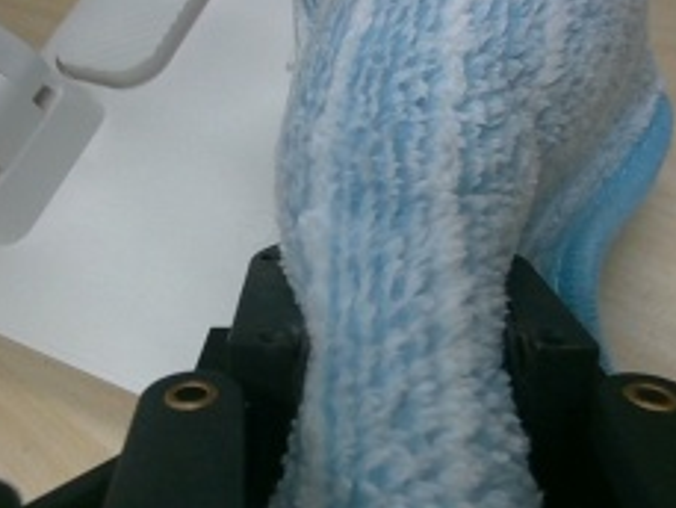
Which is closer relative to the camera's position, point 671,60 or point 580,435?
point 580,435

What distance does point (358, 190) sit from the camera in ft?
0.256

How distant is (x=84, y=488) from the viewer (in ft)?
0.216

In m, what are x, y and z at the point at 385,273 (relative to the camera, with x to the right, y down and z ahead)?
(0.005, 0.002, 0.075)

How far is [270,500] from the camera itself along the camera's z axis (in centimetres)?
7.4

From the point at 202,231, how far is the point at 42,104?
1.97 inches

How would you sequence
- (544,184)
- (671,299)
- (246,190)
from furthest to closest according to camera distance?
(246,190) > (671,299) > (544,184)

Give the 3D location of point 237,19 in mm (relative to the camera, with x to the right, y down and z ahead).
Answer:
(-29, -68, 185)

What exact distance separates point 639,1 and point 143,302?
0.118 meters

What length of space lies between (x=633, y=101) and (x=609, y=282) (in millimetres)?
55

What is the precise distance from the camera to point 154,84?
0.182m

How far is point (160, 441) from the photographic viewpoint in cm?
6.2

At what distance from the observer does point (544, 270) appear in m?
0.101

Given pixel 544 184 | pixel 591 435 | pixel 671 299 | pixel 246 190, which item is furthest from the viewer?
pixel 246 190

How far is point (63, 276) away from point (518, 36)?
12.5cm

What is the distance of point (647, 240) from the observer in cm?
14.4

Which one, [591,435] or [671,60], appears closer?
[591,435]

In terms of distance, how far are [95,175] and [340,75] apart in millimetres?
110

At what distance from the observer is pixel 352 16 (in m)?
0.085

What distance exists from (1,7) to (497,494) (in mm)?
260

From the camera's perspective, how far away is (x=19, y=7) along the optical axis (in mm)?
241

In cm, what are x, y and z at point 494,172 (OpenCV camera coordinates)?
(1.9, -1.0, 7.8)

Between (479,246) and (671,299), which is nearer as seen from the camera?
(479,246)
